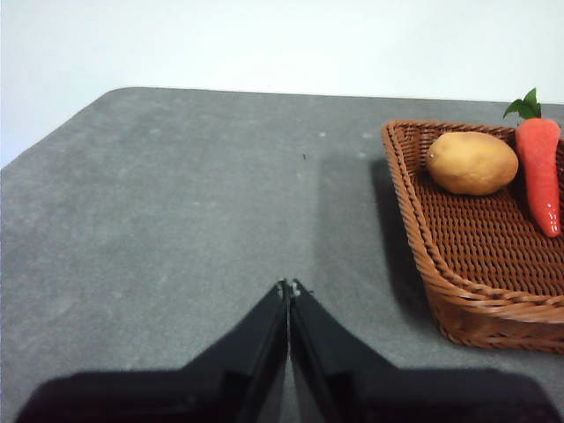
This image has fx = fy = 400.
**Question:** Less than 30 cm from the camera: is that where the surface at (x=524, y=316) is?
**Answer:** Yes

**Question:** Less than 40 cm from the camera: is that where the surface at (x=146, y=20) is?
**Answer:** No

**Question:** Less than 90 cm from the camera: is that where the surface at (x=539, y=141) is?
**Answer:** Yes

